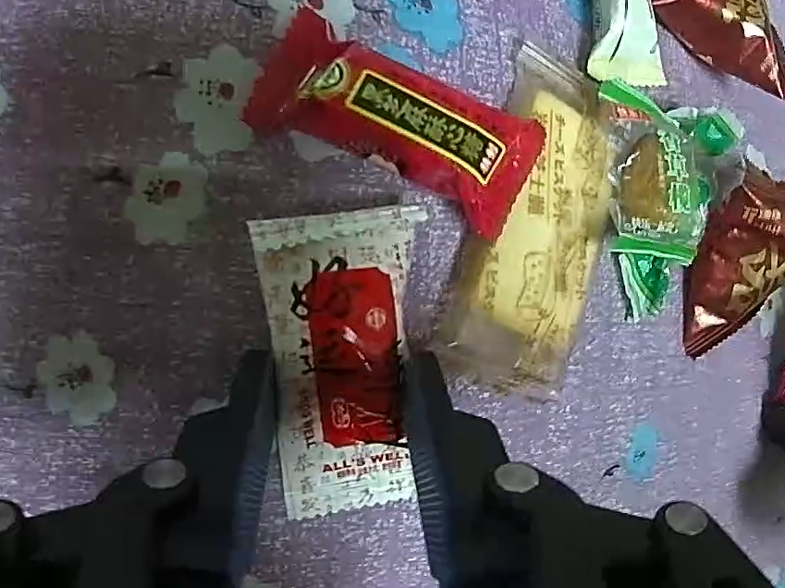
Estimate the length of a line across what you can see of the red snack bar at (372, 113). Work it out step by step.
Actual span: about 6.6 cm
Opposite edges: (267, 62), (520, 187)
Span in pixels = sqrt((520 - 267)^2 + (187 - 62)^2) = 282 px
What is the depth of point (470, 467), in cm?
8.2
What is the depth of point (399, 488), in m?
0.129
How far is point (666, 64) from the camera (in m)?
0.170
